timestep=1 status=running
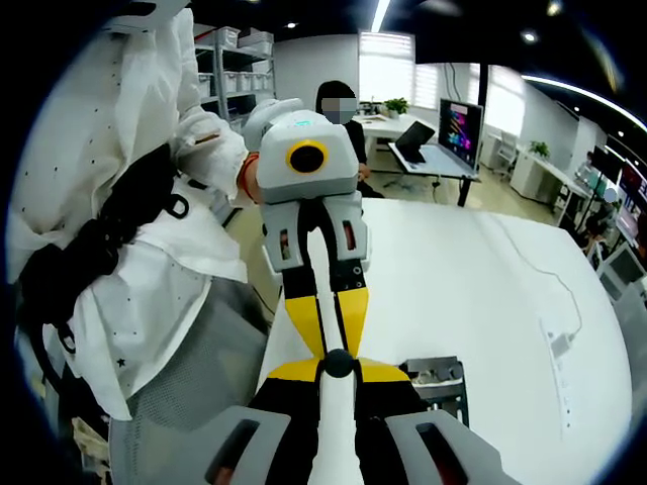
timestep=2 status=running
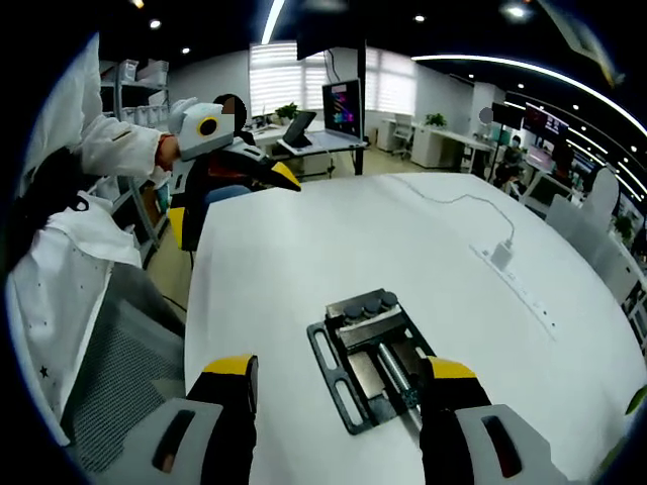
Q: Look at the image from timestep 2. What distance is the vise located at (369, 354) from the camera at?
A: Somewhere near 21.8 centimetres.
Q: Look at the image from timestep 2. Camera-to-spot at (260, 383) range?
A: The spot at (260, 383) sits about 20.9 centimetres away.
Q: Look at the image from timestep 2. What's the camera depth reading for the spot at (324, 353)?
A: The depth is 24.3 centimetres.
